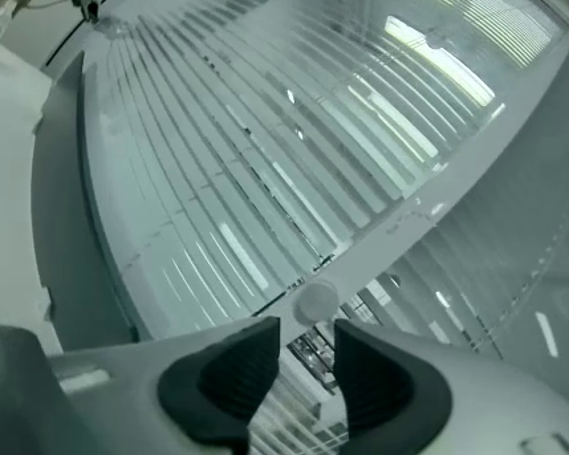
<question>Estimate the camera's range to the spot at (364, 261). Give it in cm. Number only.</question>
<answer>13.9</answer>
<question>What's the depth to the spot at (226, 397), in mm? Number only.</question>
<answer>60</answer>
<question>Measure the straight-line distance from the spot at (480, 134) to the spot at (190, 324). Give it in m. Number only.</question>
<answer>0.340</answer>
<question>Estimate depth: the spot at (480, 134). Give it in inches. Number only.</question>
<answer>5.1</answer>
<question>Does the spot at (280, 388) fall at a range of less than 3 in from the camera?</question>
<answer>No</answer>
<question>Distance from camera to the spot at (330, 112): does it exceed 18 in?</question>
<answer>No</answer>
